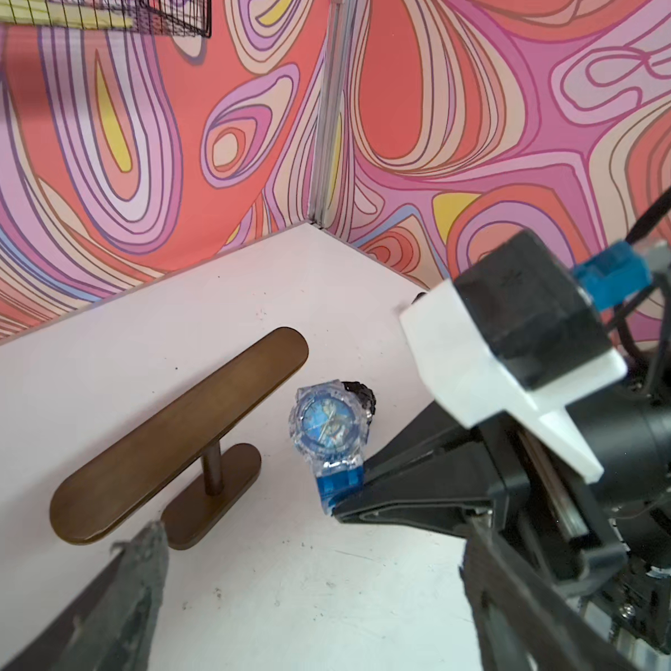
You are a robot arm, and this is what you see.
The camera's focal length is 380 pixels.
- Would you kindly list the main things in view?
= I can see a watch, a brown stand, a robot gripper, a white tabletop, patterned walls and part of a wire basket.
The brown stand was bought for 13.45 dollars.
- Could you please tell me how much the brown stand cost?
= The brown stand cost 13.45 dollars.
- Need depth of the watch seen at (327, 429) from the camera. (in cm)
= 18.1
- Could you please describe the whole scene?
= A black robot gripper is holding a watch with a blue face and a clear case above a white surface. A brown stand with a long rounded bar on top is beside it. The walls behind are covered in a colourful swirling pattern of red, pink, purple and cream.
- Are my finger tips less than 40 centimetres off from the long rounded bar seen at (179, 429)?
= yes
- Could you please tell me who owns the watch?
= Sorry, I can't tell from the photo.
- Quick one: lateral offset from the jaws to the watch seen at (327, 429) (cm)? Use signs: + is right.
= 0.8
